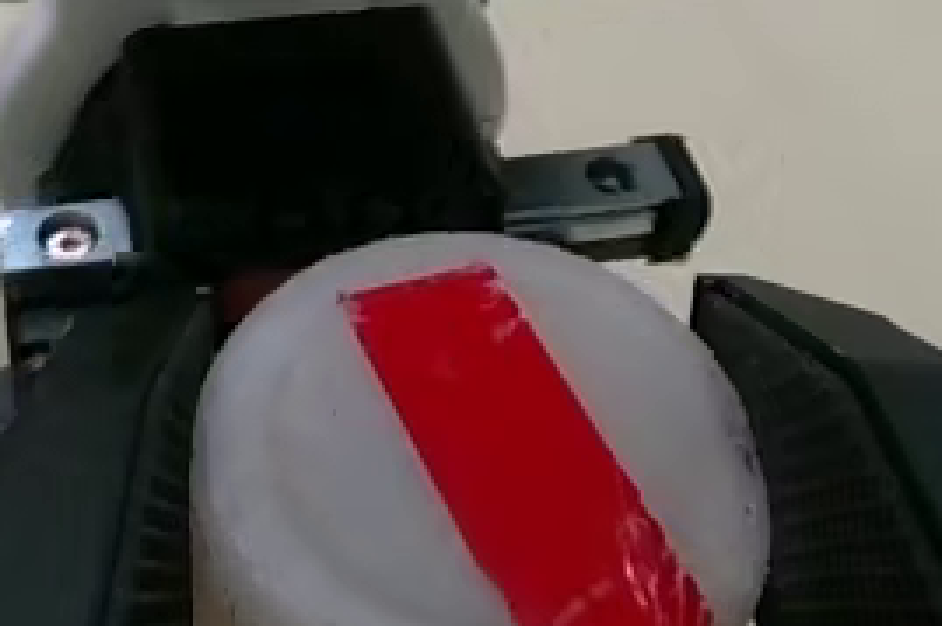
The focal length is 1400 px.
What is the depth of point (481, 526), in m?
0.081
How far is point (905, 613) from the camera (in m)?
0.069
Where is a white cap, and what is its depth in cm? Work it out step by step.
Location: (481, 519)
Opposite edges: (197, 554), (765, 554)
Apparent size = 765 - 197 = 568 px
True size ≈ 3.4 cm
Depth = focal length · true size / apparent size = 1400 · 3.4 / 568 = 8.4 cm
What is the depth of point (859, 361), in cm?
8.0
